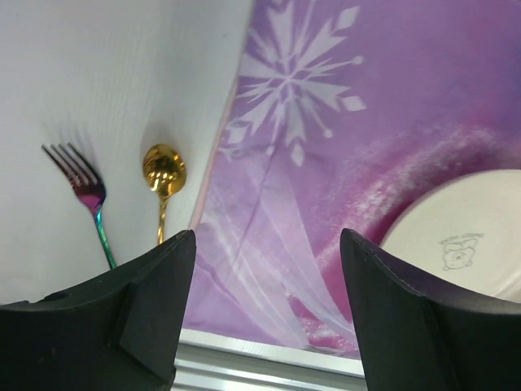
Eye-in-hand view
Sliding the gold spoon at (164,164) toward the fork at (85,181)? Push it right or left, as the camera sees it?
Left.

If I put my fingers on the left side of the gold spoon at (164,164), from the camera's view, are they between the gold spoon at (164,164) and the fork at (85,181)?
Yes.

